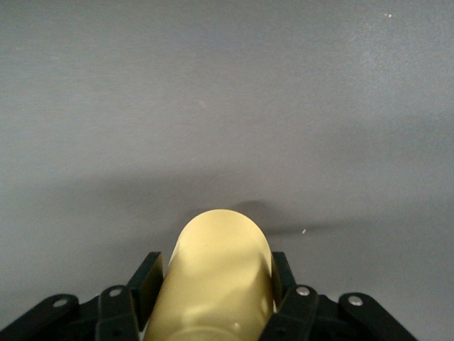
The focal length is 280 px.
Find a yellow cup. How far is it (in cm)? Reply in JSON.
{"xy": [215, 298], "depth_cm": 11.1}
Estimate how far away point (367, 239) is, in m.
0.21
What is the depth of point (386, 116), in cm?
19.3
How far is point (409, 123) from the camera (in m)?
0.19
